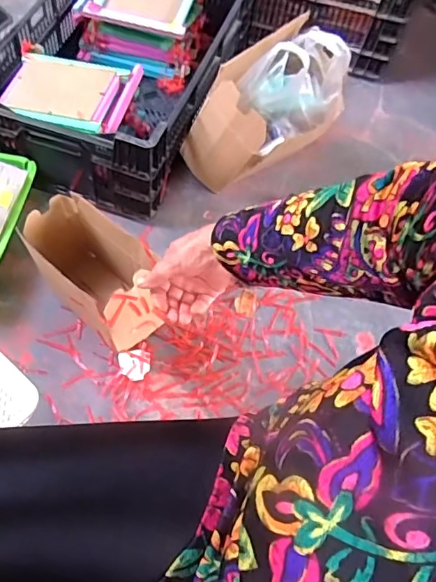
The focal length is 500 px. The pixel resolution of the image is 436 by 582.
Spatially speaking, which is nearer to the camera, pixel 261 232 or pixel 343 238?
pixel 343 238

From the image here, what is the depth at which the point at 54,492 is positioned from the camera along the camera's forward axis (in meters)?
0.331

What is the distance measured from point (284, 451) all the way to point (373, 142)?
45.05 inches

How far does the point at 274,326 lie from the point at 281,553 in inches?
28.47

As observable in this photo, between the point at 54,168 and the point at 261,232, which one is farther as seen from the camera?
the point at 54,168

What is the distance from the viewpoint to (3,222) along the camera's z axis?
34.61 inches

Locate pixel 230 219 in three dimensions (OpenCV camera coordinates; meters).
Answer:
(0.009, -0.071, 0.548)

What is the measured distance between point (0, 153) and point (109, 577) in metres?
0.885

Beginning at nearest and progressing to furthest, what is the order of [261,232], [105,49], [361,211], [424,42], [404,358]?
[404,358] → [361,211] → [261,232] → [105,49] → [424,42]

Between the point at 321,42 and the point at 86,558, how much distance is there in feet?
2.779

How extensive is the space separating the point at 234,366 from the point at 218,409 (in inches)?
3.26

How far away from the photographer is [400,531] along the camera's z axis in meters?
0.175

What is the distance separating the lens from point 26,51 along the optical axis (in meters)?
1.034

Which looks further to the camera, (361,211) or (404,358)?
(361,211)

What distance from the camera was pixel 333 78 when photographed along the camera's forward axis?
3.240ft

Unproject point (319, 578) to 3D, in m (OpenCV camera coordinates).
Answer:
(0.039, 0.112, 0.188)

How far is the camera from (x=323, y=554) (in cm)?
19.2

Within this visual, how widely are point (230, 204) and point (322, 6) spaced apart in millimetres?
517

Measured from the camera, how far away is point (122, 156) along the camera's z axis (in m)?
0.914

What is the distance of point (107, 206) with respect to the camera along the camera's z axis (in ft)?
3.368

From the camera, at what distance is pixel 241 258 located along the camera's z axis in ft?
1.755

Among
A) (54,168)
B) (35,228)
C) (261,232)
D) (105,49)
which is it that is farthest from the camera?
(105,49)

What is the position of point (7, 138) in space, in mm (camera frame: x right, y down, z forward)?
(-411, -291, 976)
